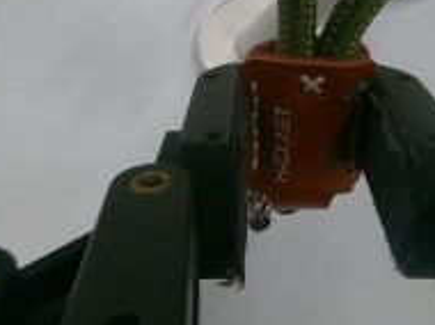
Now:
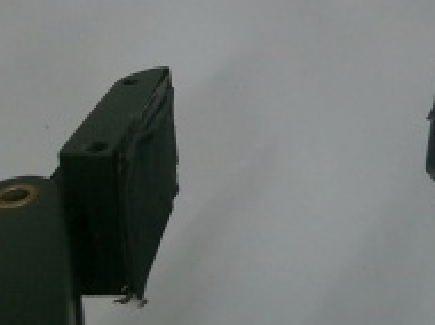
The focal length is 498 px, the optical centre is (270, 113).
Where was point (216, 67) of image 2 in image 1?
[380, 305]
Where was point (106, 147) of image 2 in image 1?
on the gripper
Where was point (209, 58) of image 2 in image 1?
[375, 300]
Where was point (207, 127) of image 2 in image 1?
out of view
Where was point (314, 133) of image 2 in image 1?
out of view
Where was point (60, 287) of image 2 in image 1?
on the gripper
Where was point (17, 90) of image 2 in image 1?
out of view
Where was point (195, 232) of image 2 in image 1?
out of view
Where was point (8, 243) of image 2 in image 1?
on the gripper
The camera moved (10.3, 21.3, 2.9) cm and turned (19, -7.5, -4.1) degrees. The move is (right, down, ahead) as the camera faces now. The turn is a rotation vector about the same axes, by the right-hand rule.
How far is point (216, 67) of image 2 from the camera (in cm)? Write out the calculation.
Match in image 1: (380, 305)
Lens distortion: small
Without the rotation = (380, 305) rotated by (-19, 7.5, 4.1) degrees = (460, 560)
Shift in y = 560 - 67 = 493 px
Pixels from centre = 560 - 113 = 447 px
Depth = (focal length × move down - pixels from centre × move ahead) / shift = (498 × 21.3 - 447 × 2.9) / 493 = (10607.4 - 1296.3) / 493 = 9311.1 / 493 = 18.9 cm
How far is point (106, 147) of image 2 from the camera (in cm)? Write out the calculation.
Match in image 1: it moves with the camera, so can't triangulate
Depth ≈ 7.7 cm
